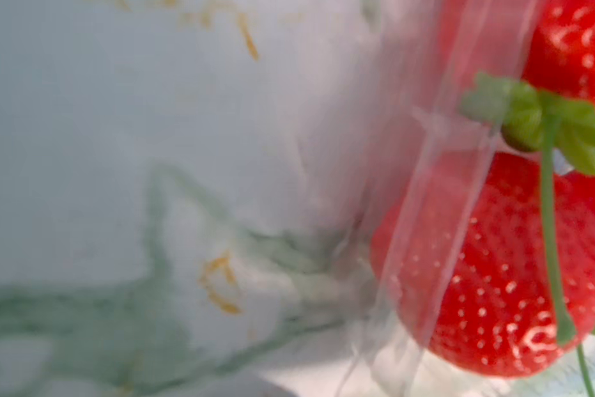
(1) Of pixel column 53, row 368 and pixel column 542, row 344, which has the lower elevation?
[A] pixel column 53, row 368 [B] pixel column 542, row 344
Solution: A
